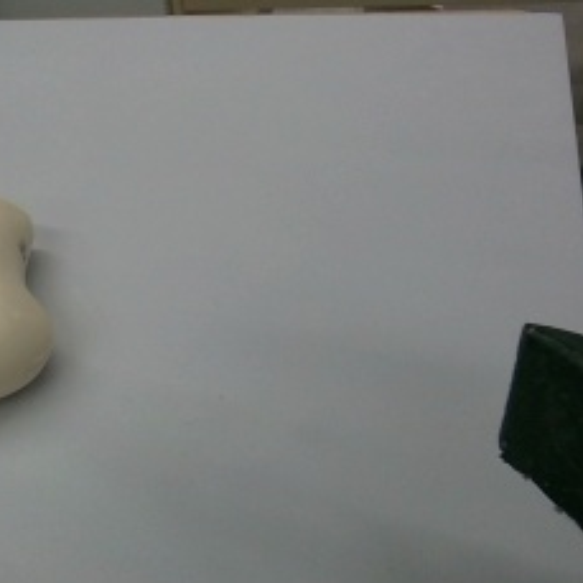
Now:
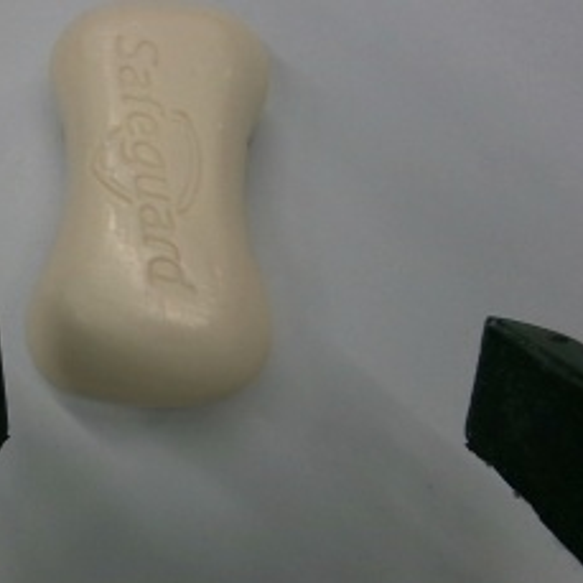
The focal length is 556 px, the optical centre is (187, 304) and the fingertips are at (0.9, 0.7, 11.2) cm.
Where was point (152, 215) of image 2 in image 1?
out of view
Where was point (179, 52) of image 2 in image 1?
out of view
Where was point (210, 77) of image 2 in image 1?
out of view
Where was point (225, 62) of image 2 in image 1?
out of view
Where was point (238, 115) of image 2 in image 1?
[1, 228]
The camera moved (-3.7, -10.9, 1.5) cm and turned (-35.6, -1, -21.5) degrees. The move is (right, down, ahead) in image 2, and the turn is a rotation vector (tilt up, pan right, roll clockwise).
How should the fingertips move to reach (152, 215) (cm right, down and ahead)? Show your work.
In image 1: out of view, so can't triangulate
Depth ≈ 11.0 cm
Right of the camera = (x − centre x) × depth / focal length = (152 − 187) × 11.0 / 556 = -0.7 cm
Down from the camera = (y − centre y) × depth / focal length = (215 − 304) × 11.0 / 556 = -1.8 cm
From the fingertips = (right, down, depth) − fingertips = (-0.7, -1.8, 11.0) − (0.9, 0.7, 11.2) = (-1.6, -2.5, -0.2) cm
Would the fingertips close on that exact spot? no
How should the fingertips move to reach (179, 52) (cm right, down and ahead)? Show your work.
In image 1: out of view, so can't triangulate
Depth ≈ 11.8 cm
Right of the camera = (x − centre x) × depth / focal length = (179 − 187) × 11.8 / 556 = -0.2 cm
Down from the camera = (y − centre y) × depth / focal length = (52 − 304) × 11.8 / 556 = -5.3 cm
From the fingertips = (right, down, depth) − fingertips = (-0.2, -5.3, 11.8) − (0.9, 0.7, 11.2) = (-1.1, -6.0, 0.6) cm
Would the fingertips close on that exact spot? no
